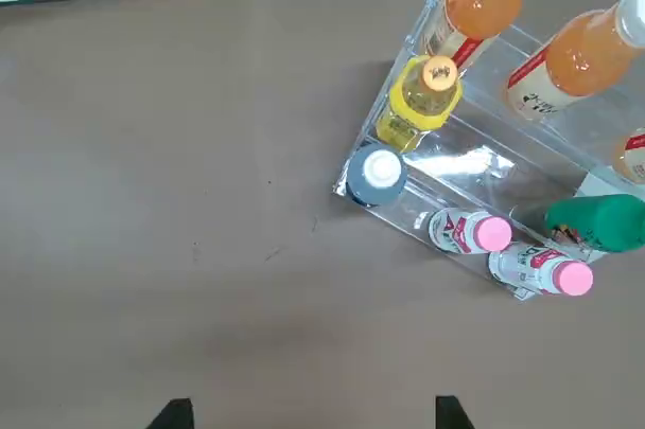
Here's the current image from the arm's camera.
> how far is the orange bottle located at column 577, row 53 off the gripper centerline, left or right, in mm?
Right: 192 mm
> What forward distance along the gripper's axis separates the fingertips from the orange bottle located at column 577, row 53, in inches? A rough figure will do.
About 7 in
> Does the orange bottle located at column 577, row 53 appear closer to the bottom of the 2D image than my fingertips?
No
